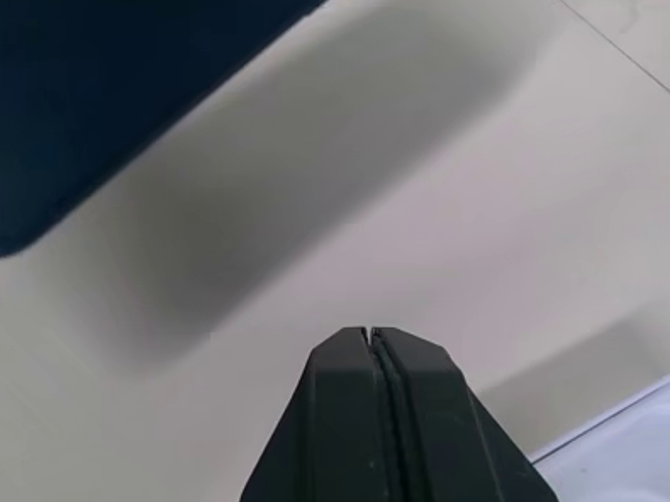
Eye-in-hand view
depth reading for the point at (501, 309): 18 centimetres
the point at (399, 5) range from camera: 24 centimetres
the point at (251, 221) z-depth: 19 centimetres
the point at (268, 250) z distance from camera: 18 centimetres
sensor-to-point at (416, 475) distance: 6 centimetres
